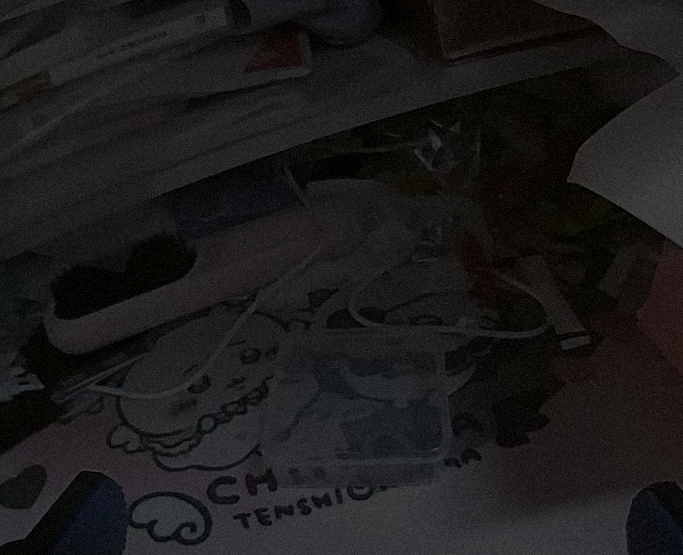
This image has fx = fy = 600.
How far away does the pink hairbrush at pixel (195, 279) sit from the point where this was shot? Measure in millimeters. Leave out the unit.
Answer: 323
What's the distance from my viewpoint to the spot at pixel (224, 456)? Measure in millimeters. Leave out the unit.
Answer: 258
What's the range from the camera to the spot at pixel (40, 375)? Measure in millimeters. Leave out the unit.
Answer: 306
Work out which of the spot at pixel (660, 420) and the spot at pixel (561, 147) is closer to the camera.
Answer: spot at pixel (660, 420)
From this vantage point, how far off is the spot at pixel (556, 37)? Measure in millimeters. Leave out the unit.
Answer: 364
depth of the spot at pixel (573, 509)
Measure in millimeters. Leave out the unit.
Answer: 214
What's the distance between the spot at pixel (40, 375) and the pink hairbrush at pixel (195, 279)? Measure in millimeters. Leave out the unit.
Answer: 105
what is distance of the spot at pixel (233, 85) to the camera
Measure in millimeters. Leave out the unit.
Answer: 340
